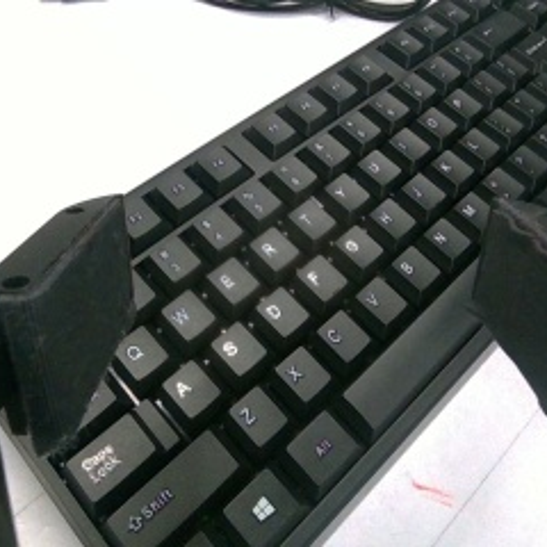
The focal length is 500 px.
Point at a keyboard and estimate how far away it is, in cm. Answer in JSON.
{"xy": [306, 338], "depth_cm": 16.4}
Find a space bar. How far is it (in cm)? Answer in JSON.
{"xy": [372, 402], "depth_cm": 15.2}
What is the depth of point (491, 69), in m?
0.226
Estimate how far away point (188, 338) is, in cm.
15.4
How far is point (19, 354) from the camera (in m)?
0.073
